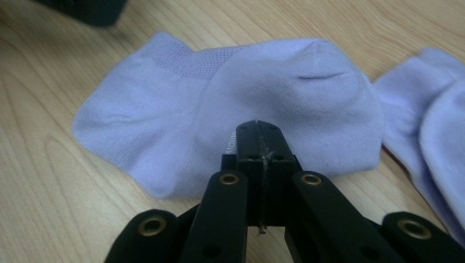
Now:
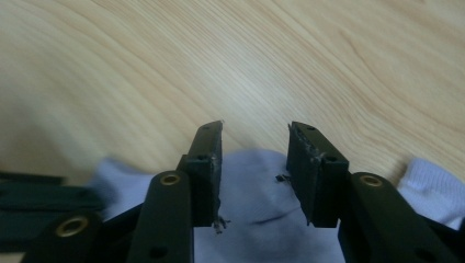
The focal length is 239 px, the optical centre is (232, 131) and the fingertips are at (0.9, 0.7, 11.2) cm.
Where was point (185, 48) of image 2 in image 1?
out of view
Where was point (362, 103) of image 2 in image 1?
[377, 10]
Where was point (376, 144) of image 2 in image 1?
[389, 41]
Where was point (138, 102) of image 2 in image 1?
out of view
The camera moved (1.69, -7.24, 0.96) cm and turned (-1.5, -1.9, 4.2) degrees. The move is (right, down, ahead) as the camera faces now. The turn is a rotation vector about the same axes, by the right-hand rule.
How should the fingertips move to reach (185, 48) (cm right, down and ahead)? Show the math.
Same point in image 1: out of view, so can't triangulate
Depth by eye: about 15.4 cm
Right of the camera = (x - centre x) * depth / focal length = (185 - 232) * 15.4 / 239 = -3.0 cm
Down from the camera = (y - centre y) * depth / focal length = (48 - 131) * 15.4 / 239 = -5.3 cm
Offset = (right, down, depth) - fingertips = (-3.0, -5.3, 15.4) - (0.9, 0.7, 11.2) = (-3.9, -6.0, 4.2) cm
Between the fingers? no
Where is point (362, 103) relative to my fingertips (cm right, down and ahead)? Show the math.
Same point in image 1: (377, 10)
Lens distortion: small
Without the rotation = (377, 10) rotated by (1.5, 1.9, -4.2) degrees = (380, -12)
Shift in y = -12 - 103 = -115 px
Pixels from centre = -12 - 131 = -143 px
Depth = (focal length * move down - pixels from centre * move ahead) / shift = (239 * (-7.24) - (-143) * 0.96) / (-115) = (-1730.36 - (-137.28)) / (-115) = -1593.08 / (-115) = 13.9 cm
Right of the camera = (x - centre x) * depth / focal length = (362 - 232) * 13.9 / 239 = 7.6 cm
Down from the camera = (y - centre y) * depth / focal length = (103 - 131) * 13.9 / 239 = -1.6 cm
Offset = (right, down, depth) - fingertips = (7.6, -1.6, 13.9) - (0.9, 0.7, 11.2) = (6.7, -2.3, 2.7) cm
Between the fingers? no
